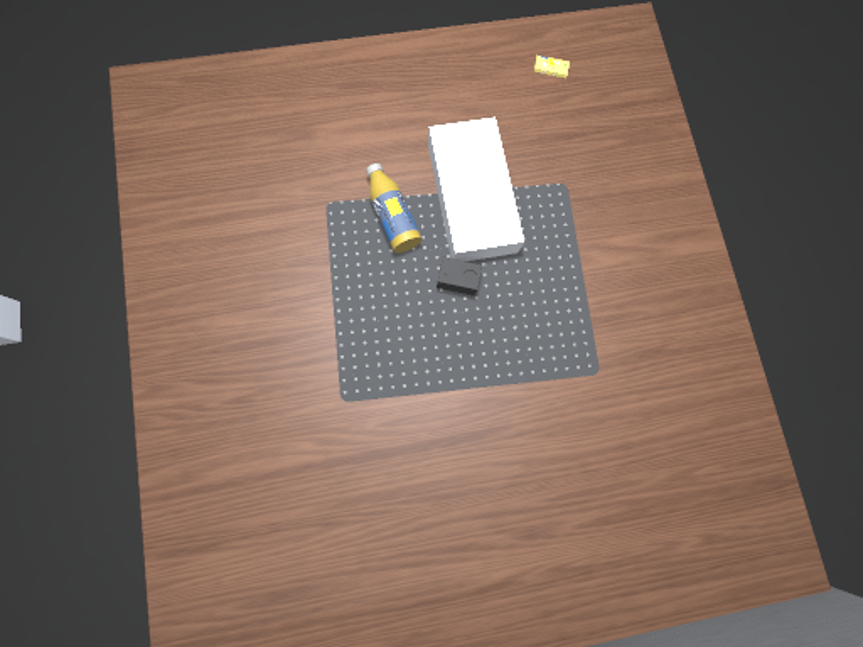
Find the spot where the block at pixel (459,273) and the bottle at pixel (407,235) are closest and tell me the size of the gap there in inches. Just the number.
2

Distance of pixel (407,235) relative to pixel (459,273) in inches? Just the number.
4

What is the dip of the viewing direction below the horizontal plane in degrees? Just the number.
78

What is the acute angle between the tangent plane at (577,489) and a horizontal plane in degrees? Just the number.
0

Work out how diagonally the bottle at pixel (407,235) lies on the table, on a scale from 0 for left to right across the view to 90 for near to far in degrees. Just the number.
66

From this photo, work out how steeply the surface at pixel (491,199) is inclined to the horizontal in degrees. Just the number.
0

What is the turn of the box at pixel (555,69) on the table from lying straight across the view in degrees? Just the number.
11

